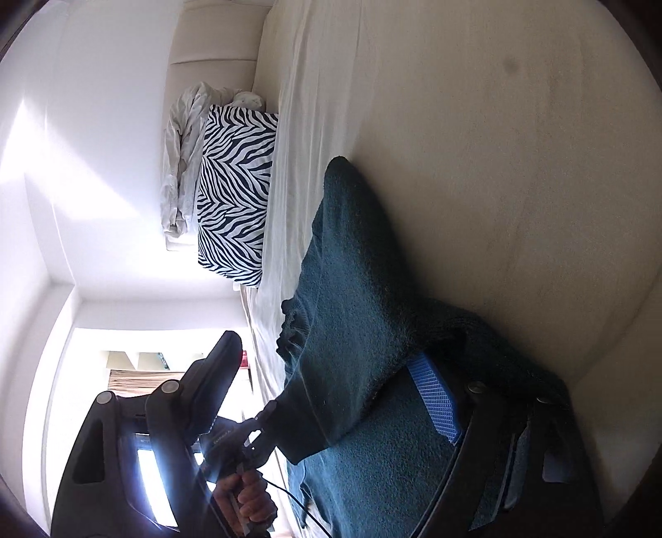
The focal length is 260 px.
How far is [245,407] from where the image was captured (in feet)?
7.998

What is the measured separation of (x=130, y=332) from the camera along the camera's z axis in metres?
1.864

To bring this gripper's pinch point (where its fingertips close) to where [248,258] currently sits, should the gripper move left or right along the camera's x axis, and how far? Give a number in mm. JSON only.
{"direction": "left", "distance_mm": 247}

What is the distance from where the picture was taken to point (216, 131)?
0.591 meters

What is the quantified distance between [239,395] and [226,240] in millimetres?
2360

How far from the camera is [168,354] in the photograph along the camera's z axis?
2.124m

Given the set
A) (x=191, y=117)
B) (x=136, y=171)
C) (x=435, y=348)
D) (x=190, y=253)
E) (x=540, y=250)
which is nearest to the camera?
(x=540, y=250)

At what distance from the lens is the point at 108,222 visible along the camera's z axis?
160.9cm

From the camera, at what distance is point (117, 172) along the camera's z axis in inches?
55.44

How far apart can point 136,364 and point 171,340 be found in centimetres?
85.2

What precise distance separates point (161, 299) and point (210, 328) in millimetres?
670

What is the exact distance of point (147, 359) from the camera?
2.302 m

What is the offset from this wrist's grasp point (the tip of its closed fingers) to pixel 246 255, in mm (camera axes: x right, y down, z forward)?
(-250, -81, 678)

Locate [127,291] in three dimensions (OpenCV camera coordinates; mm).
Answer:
(-2007, 233, 2055)

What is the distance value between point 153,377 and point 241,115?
2898 mm

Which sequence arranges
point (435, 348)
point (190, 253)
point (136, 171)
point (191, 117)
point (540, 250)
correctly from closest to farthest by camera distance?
1. point (540, 250)
2. point (435, 348)
3. point (191, 117)
4. point (136, 171)
5. point (190, 253)

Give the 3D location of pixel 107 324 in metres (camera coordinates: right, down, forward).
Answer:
(-2.154, 0.553, 1.842)

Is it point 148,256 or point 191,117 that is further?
point 148,256

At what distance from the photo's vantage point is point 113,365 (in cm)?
213.6

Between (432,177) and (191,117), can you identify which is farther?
(191,117)

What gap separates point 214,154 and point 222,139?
0.158ft

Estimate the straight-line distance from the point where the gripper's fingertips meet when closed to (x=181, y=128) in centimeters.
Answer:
85.6

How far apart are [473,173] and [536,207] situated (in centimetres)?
3.2

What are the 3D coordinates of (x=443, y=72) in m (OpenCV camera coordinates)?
(0.056, -0.092, 0.084)

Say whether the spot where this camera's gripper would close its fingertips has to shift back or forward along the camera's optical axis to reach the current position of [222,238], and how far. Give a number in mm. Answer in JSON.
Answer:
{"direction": "forward", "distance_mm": 651}

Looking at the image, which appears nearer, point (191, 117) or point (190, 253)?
point (191, 117)

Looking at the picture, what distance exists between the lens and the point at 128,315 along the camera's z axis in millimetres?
2015
